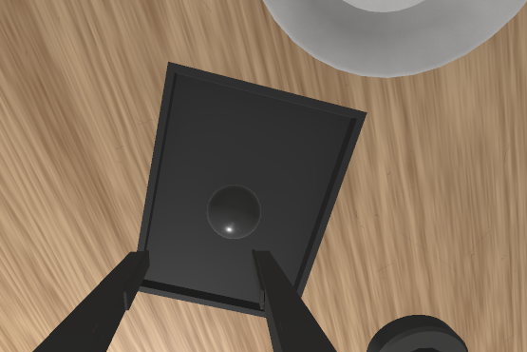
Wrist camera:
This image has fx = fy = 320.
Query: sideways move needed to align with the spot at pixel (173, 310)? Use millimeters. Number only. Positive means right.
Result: -36
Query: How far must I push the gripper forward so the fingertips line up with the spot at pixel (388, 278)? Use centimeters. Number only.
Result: 11.4
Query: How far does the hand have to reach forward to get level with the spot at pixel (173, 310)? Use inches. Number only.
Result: 4.8
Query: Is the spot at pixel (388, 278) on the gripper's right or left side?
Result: right
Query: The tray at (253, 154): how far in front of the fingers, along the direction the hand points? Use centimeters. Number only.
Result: 11.2
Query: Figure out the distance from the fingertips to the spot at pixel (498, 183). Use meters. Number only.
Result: 0.267
